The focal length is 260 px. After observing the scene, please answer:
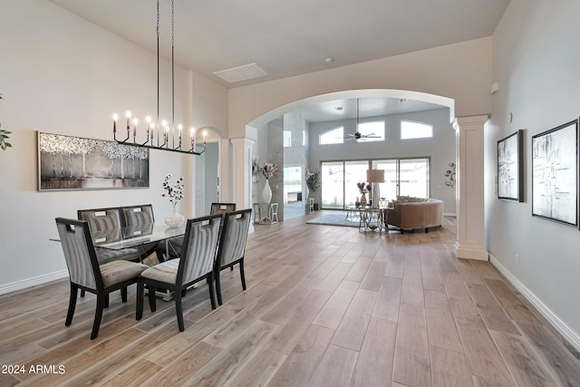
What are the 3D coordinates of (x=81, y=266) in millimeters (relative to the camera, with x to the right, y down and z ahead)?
(-1734, 609, 2135)

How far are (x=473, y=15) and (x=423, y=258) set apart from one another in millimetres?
3609

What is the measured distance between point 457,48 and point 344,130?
7.57 m

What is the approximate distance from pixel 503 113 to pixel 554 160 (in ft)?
5.36

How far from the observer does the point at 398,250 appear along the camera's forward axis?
485cm

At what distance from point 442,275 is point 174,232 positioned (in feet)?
11.5

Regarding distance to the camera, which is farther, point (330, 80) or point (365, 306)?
point (330, 80)

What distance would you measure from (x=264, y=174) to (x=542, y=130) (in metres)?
6.53

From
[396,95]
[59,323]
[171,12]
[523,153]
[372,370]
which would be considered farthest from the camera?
[396,95]

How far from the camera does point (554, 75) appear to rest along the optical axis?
2.26m

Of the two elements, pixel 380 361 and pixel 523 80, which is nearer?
pixel 380 361

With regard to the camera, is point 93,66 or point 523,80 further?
point 93,66

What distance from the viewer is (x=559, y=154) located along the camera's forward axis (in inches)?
84.4

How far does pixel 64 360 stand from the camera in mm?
1805

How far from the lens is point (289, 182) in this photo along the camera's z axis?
29.6 ft

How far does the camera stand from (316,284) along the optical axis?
3207 millimetres

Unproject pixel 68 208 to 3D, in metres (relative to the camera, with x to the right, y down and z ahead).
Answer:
(-3.02, 0.21, 3.50)

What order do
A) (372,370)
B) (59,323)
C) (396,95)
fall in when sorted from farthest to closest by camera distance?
(396,95)
(59,323)
(372,370)

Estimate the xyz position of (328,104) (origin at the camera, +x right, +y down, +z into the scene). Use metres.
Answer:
(1.37, -3.16, 9.15)

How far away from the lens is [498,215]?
3688 millimetres

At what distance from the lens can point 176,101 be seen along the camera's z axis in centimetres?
505

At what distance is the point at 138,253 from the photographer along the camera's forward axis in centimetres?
307

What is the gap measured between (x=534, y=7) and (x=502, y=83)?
43.3 inches
